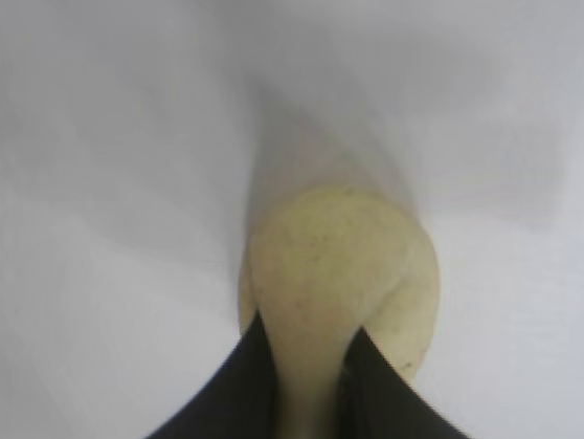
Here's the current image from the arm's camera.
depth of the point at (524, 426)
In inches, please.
It's about 6.3 in away.

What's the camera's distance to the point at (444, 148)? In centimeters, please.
Roughly 13.1 cm from the viewpoint.

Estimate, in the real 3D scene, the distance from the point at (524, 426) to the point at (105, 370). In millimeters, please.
I get 129 mm.

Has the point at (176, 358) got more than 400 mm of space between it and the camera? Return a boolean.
False

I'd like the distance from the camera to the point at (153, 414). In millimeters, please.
I'd estimate 178 mm.

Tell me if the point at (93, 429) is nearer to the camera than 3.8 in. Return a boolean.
False

